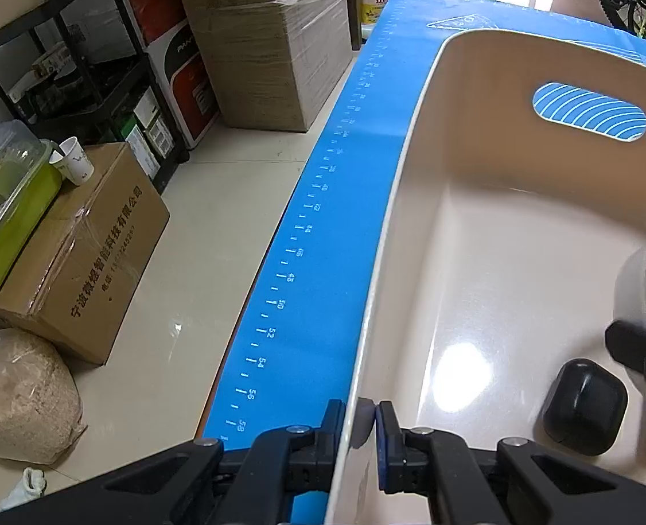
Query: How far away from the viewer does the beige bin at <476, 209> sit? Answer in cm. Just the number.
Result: 27.8
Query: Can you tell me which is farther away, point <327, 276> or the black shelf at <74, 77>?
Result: black shelf at <74, 77>
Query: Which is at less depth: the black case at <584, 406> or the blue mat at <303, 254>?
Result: black case
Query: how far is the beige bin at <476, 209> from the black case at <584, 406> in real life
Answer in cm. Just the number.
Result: 15.1
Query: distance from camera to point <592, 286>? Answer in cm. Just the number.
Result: 23.6
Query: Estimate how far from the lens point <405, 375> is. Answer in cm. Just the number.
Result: 21.4
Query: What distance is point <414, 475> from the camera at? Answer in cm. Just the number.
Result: 8.6
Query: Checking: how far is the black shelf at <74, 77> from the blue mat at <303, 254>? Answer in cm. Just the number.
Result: 80.4
